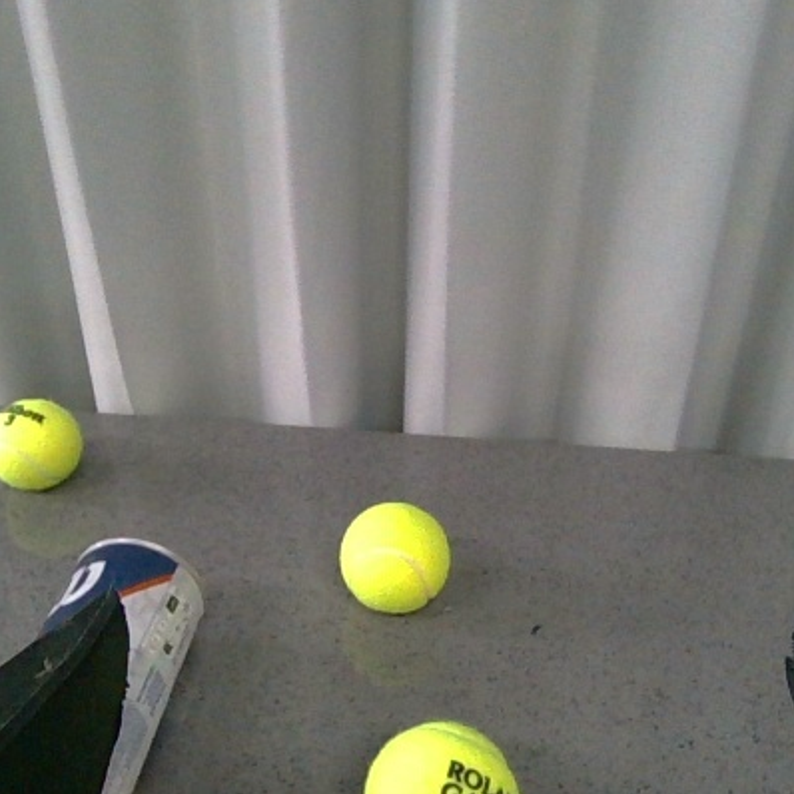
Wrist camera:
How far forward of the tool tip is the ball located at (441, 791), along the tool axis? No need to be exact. about 12 cm
